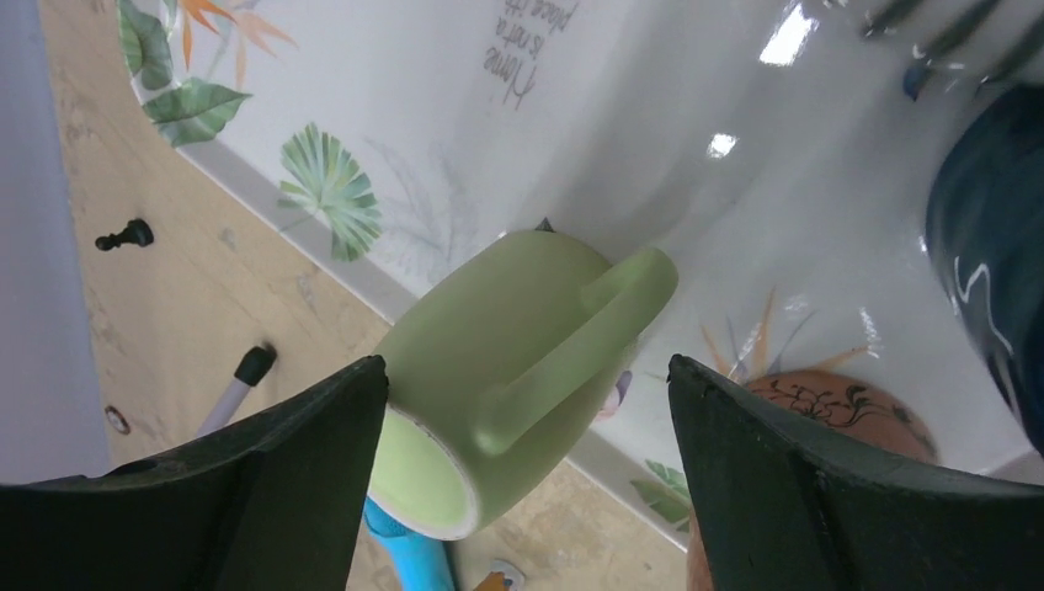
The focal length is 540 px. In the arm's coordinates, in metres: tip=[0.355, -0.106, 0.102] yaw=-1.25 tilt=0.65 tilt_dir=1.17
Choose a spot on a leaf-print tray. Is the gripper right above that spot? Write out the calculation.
Leaf-print tray: pixel (701, 128)
Going straight down, the gripper lands at: (525, 397)
Error right in the picture ~ 0.021 m
Error up in the picture ~ 0.067 m
Picture right, in the arm's axes = (cos(yaw), sin(yaw)) = (cos(-1.25), sin(-1.25)) = (0.315, -0.949)
Picture up, in the arm's axes = (-sin(yaw), cos(yaw)) = (0.949, 0.315)
Move = error right * picture right + error up * picture up = 0.021 * (0.315, -0.949) + 0.067 * (0.949, 0.315) = (0.070, 0.001) m
Goal = tip + move = (0.355, -0.106) + (0.070, 0.001) = (0.425, -0.105) m
Length of the move = sqrt(0.070**2 + 0.001**2) = 0.070 m
Lined up (within 0.02 m)? 0.070 >= 0.02, so no
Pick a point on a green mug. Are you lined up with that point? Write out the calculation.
Green mug: pixel (505, 351)
Going straight down, the gripper lands at: (525, 397)
Error right in the picture ~ -0.014 m
Error up in the picture ~ 0.006 m
Picture right, in the arm's axes = (cos(yaw), sin(yaw)) = (cos(-1.25), sin(-1.25)) = (0.315, -0.949)
Picture up, in the arm's axes = (-sin(yaw), cos(yaw)) = (0.949, 0.315)
Move = error right * picture right + error up * picture up = -0.014 * (0.315, -0.949) + 0.006 * (0.949, 0.315) = (0.001, 0.015) m
Goal = tip + move = (0.355, -0.106) + (0.001, 0.015) = (0.356, -0.091) m
Length of the move = sqrt(0.001**2 + 0.015**2) = 0.015 m
Lined up (within 0.02 m)? 0.015 < 0.02, so yes
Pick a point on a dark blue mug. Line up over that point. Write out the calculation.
Dark blue mug: pixel (984, 228)
Going straight down, the gripper lands at: (525, 397)
Error right in the picture ~ 0.094 m
Error up in the picture ~ 0.052 m
Picture right, in the arm's axes = (cos(yaw), sin(yaw)) = (cos(-1.25), sin(-1.25)) = (0.315, -0.949)
Picture up, in the arm's axes = (-sin(yaw), cos(yaw)) = (0.949, 0.315)
Move = error right * picture right + error up * picture up = 0.094 * (0.315, -0.949) + 0.052 * (0.949, 0.315) = (0.079, -0.073) m
Goal = tip + move = (0.355, -0.106) + (0.079, -0.073) = (0.434, -0.179) m
Length of the move = sqrt(0.079**2 + (-0.073)**2) = 0.108 m
Lined up before moving (within 0.02 m)? 0.108 >= 0.02, so no
